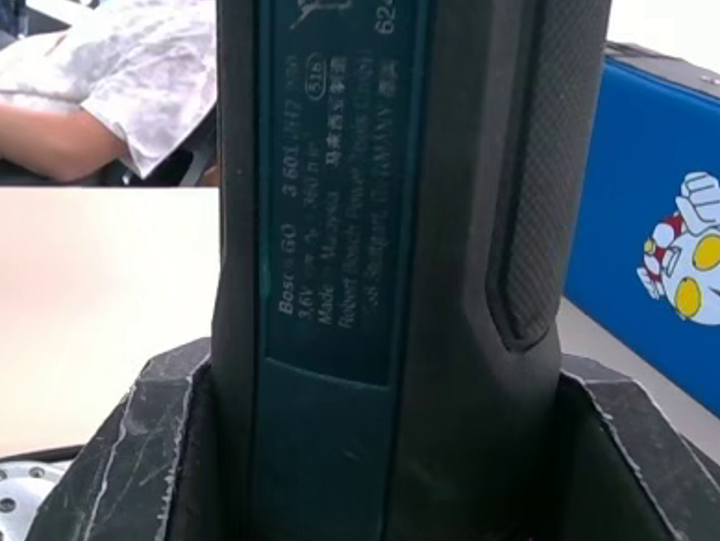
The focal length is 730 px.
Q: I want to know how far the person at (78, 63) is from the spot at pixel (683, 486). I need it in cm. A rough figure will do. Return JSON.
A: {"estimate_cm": 124}
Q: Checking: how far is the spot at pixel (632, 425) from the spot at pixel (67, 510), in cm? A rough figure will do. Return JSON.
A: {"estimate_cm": 5}
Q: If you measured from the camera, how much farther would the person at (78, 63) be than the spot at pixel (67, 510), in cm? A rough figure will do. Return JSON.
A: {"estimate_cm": 109}
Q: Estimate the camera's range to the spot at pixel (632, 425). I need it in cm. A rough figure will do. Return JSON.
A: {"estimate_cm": 7}
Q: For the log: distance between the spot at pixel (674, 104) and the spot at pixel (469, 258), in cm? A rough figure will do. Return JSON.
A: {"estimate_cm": 52}
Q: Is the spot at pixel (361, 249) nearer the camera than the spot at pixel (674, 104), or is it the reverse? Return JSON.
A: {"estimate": "spot at pixel (361, 249)"}
